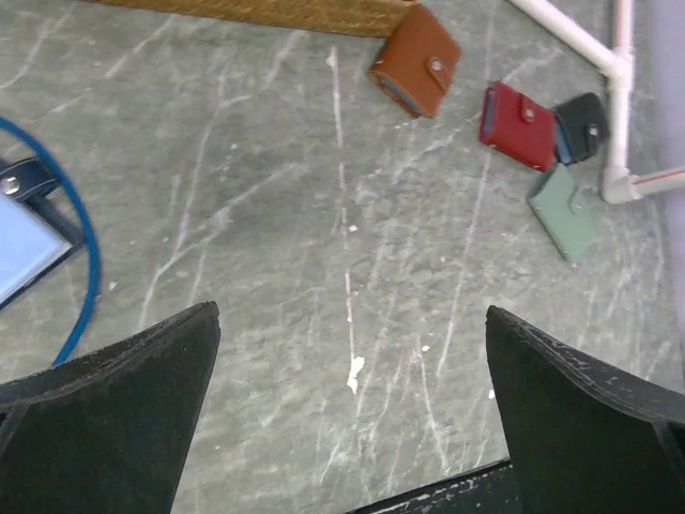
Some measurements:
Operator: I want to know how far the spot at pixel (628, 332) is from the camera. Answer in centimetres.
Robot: 63.6cm
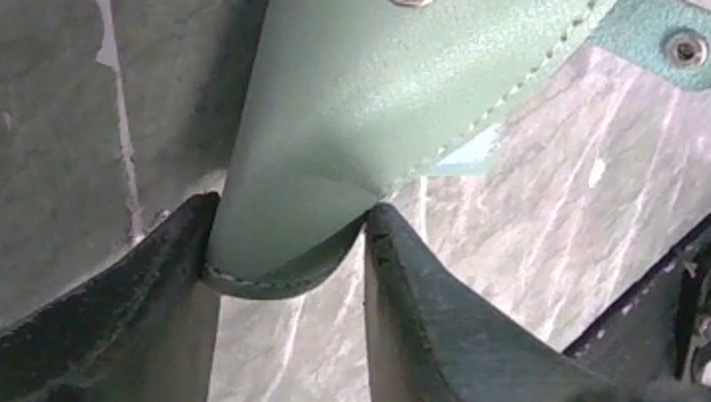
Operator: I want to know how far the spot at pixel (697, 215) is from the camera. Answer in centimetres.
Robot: 39.3cm
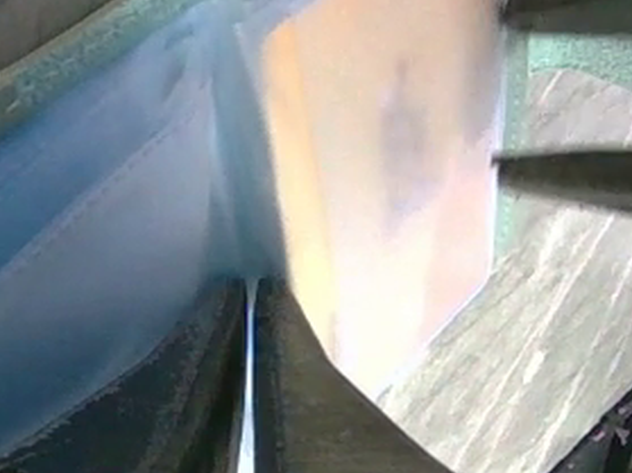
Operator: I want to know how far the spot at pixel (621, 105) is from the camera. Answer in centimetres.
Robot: 25.0cm
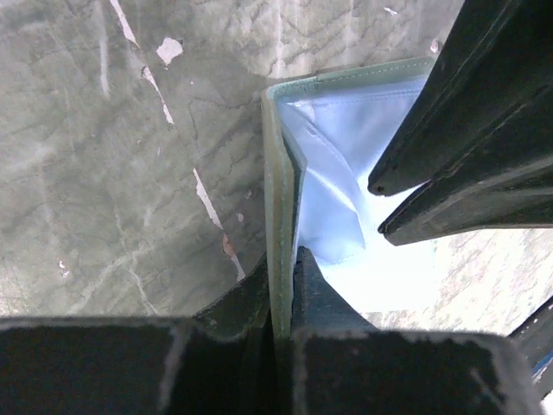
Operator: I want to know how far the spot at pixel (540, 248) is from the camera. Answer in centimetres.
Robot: 25.1cm
